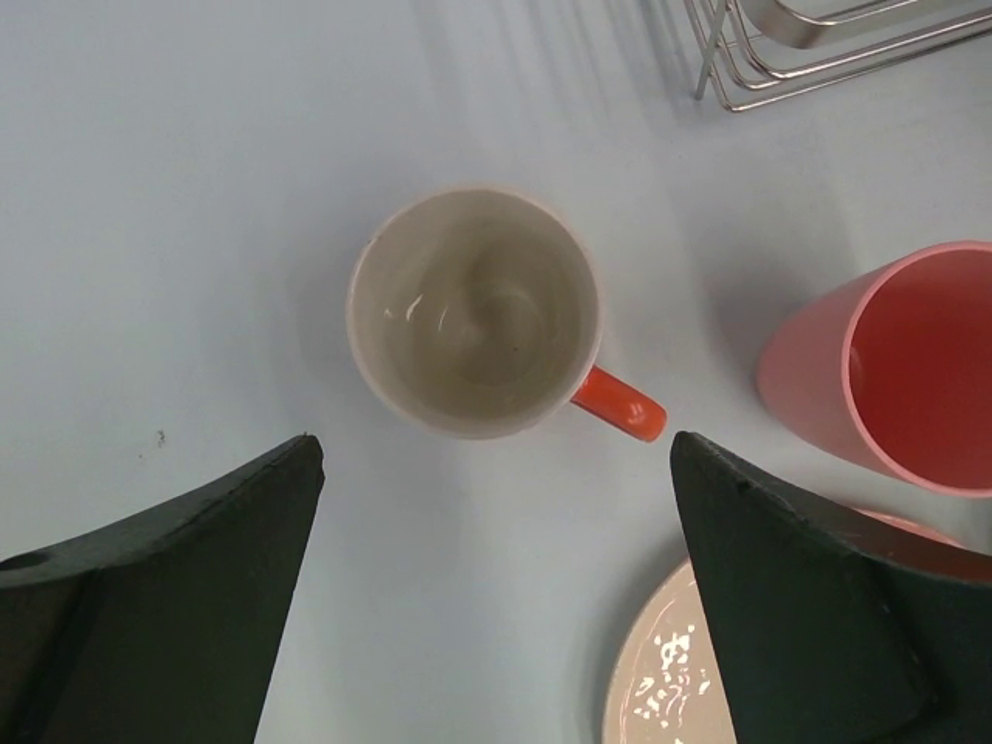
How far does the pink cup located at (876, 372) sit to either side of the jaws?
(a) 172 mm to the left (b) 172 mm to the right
b

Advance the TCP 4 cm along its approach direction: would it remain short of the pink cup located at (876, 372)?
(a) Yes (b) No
a

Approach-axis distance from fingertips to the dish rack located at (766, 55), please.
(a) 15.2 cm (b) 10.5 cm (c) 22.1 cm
c

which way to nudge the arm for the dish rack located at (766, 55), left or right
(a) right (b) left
a

